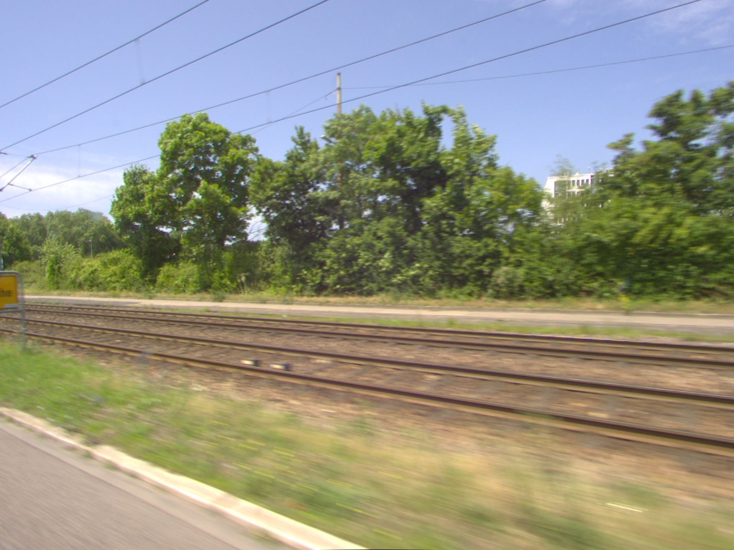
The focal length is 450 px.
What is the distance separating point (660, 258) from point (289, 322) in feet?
40.1

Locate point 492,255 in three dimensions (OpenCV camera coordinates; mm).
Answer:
(5087, -783, 18262)

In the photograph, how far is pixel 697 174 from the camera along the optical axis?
14.3 metres

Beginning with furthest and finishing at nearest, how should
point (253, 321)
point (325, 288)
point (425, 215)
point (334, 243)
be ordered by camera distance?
point (325, 288) → point (334, 243) → point (425, 215) → point (253, 321)

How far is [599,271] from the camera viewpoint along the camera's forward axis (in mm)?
16032

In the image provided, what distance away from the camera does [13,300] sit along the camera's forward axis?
332 inches

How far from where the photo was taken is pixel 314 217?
2310cm

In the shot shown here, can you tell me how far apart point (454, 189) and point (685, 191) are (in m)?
7.91

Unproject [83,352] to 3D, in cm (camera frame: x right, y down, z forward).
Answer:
(-593, 156, 951)

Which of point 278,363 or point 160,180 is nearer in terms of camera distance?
point 278,363

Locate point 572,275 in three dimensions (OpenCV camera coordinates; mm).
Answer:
(7687, 9, 16706)

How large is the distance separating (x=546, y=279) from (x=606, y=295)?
212cm

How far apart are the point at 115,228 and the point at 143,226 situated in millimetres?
2440

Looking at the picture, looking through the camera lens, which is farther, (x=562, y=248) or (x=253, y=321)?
(x=562, y=248)

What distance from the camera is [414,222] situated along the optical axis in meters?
19.9

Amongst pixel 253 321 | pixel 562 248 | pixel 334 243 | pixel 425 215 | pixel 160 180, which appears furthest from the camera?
pixel 160 180

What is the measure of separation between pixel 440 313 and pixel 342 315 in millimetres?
3626

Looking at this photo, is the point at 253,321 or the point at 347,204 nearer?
the point at 253,321

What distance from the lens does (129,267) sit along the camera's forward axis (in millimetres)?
36048

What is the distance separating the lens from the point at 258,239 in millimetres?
31752

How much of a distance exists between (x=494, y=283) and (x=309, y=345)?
10480 mm

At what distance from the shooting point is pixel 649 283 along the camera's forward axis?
15005 mm

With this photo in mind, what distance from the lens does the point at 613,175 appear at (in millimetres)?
16267
